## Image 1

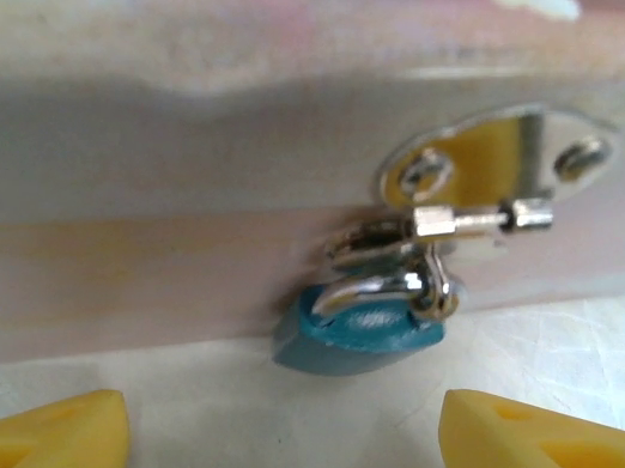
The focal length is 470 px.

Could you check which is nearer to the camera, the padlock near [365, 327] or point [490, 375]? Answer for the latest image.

The padlock near [365, 327]

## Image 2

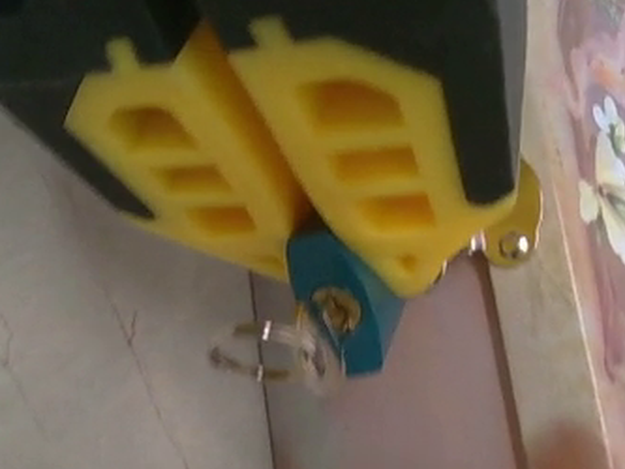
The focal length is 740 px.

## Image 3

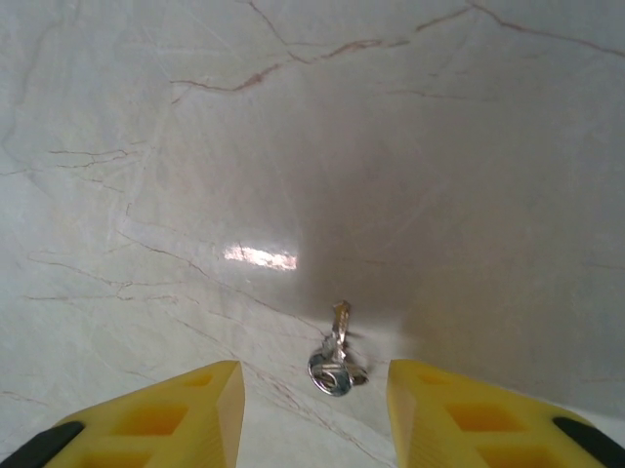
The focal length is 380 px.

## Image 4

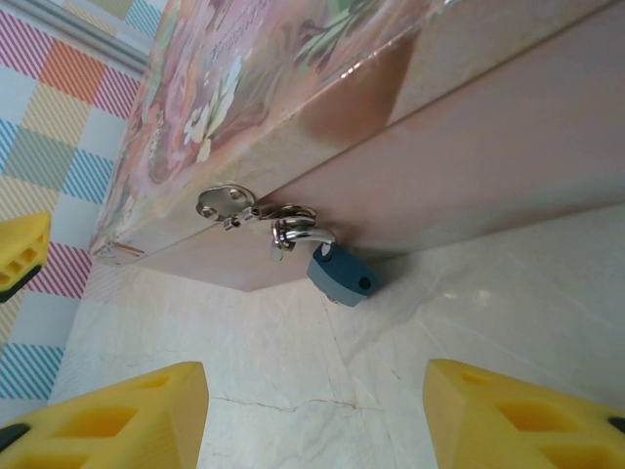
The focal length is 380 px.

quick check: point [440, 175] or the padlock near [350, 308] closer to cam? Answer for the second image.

Point [440, 175]

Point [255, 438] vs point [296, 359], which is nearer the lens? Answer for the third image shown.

Point [296, 359]

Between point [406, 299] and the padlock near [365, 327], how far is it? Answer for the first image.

1.0 cm

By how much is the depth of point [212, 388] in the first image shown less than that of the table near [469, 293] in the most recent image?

2.2 cm

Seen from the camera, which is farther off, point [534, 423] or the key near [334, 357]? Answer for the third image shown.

The key near [334, 357]

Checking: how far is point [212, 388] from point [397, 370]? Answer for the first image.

4.3 cm

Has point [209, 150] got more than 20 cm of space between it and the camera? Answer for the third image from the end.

No

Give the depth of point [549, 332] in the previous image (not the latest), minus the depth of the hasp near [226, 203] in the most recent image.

-2.6 cm

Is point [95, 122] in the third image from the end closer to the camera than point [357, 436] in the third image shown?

Yes

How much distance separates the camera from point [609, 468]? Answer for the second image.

12.1 cm

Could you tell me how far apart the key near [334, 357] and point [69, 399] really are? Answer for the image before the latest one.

13.7 cm

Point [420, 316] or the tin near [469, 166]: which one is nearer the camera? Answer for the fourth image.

The tin near [469, 166]

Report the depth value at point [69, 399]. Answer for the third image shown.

17.1 cm

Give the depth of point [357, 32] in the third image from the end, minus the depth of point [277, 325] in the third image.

-4.4 cm

